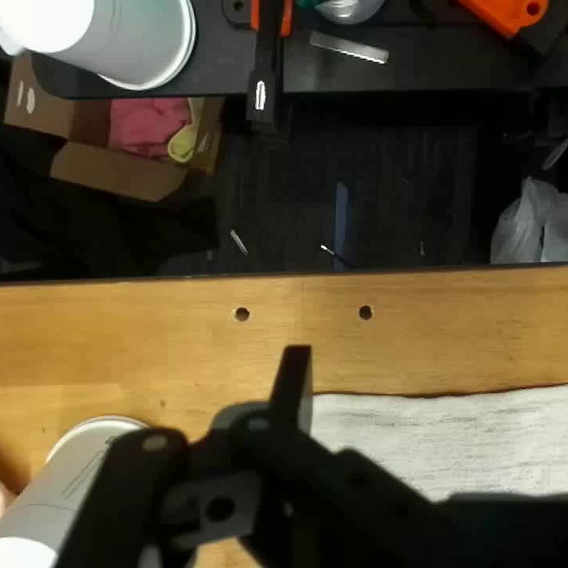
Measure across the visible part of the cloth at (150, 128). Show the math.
True size ≈ 15.0 cm
Edge pixels: (111, 128), (182, 128)
Size in pixels = 182 - 111 = 71 px
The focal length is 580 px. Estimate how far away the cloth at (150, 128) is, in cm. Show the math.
Depth = focal length · true size / size in pixels = 580 · 15.0 / 71 = 122.5 cm
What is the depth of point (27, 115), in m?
1.102
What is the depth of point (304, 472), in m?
0.093
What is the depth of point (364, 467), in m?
0.094
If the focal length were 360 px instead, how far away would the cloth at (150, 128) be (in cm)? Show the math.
Depth = focal length · true size / size in pixels = 360 · 15.0 / 71 = 76.1 cm
